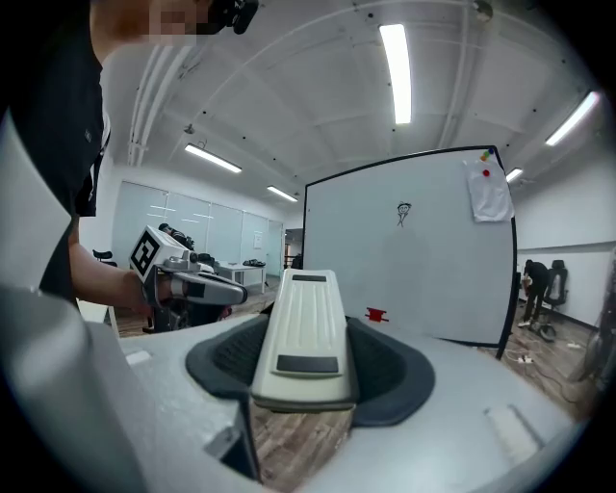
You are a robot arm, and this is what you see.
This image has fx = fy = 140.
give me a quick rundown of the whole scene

It's an indoor workspace with a big whiteboard in the middle and strip lights on a white ceiling. A person in dark clothes stands close on the left next to a device with a black-and-white marker cube, and another person is bending over in the background on the right. There are desks and glass panels further back on the left.

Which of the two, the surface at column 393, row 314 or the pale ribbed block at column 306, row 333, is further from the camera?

the surface at column 393, row 314

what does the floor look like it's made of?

It looks like wood or wood-effect planks.

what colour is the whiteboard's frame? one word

Black

